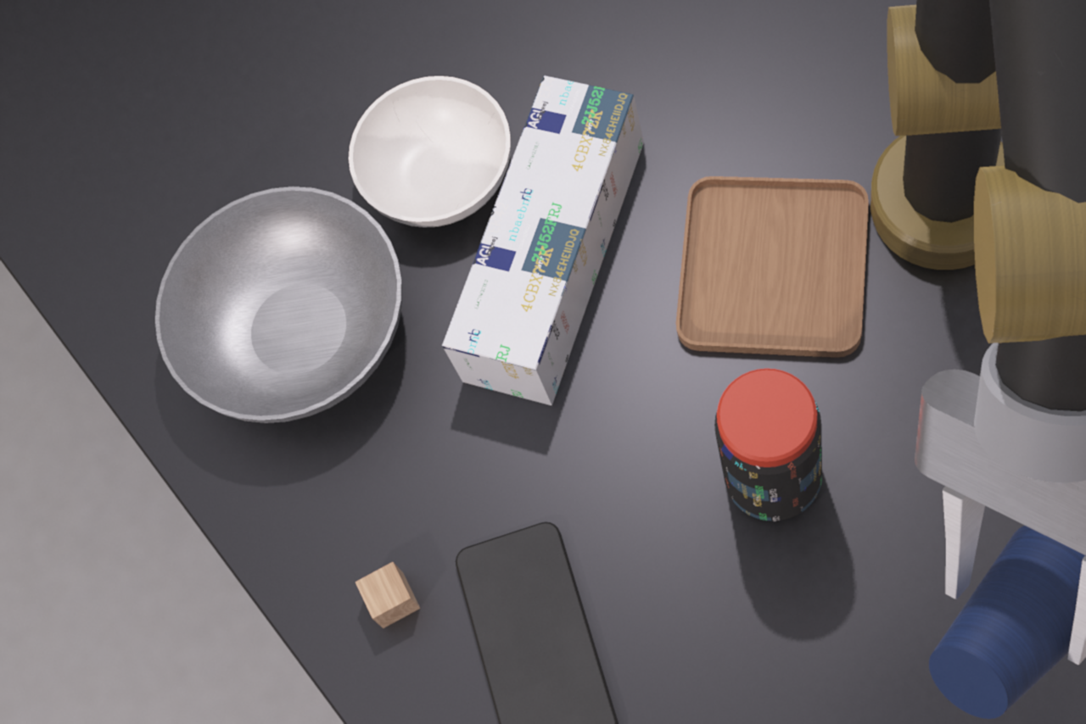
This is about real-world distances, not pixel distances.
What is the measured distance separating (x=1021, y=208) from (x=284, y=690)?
54.77 inches

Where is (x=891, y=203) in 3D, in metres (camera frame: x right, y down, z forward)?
(0.243, -0.110, 1.156)

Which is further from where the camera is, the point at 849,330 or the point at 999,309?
the point at 849,330

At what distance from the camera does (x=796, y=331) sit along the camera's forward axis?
116.6 cm

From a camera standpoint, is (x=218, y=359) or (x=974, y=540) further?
(x=218, y=359)

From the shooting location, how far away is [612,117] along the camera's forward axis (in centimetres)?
117.6

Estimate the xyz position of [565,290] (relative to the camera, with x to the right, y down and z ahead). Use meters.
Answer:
(0.015, -0.049, 1.136)

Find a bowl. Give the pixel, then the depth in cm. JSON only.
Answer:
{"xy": [430, 151], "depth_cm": 126.8}

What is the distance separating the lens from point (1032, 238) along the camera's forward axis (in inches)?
27.72

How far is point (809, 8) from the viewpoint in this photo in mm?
1266

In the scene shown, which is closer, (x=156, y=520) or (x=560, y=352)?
(x=560, y=352)

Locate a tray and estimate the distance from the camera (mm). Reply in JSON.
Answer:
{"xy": [773, 266], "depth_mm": 1187}

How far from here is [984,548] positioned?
3.581 ft

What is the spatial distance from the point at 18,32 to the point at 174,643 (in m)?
0.847

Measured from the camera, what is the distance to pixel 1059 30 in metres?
0.693

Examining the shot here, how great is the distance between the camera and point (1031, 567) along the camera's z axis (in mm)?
894

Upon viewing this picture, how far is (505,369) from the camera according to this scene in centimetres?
113.5

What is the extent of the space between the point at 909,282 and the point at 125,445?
1208 mm

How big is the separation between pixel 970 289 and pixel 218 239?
546mm
